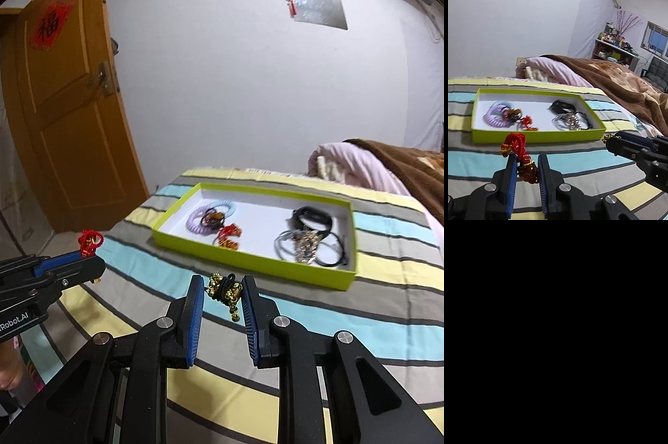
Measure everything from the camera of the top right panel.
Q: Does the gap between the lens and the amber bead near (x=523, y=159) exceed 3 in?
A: Yes
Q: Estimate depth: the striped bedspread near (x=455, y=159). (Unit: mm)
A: ~187 mm
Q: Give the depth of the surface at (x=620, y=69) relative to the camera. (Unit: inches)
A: ~58 in
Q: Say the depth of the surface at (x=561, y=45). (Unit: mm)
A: ~1824 mm
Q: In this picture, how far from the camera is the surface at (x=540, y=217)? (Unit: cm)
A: ~16 cm
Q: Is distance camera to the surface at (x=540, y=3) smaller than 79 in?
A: Yes
